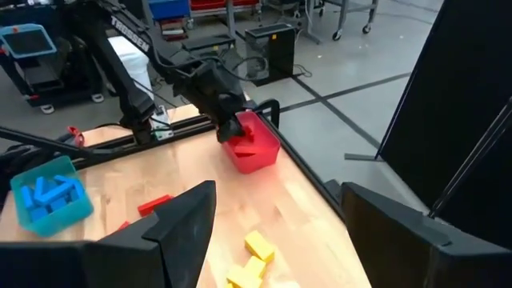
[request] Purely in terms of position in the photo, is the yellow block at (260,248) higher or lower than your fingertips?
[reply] lower
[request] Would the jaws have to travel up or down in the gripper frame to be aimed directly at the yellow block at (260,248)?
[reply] down
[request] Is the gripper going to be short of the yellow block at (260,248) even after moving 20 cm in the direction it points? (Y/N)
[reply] Y
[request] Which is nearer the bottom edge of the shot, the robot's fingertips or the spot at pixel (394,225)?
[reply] the spot at pixel (394,225)
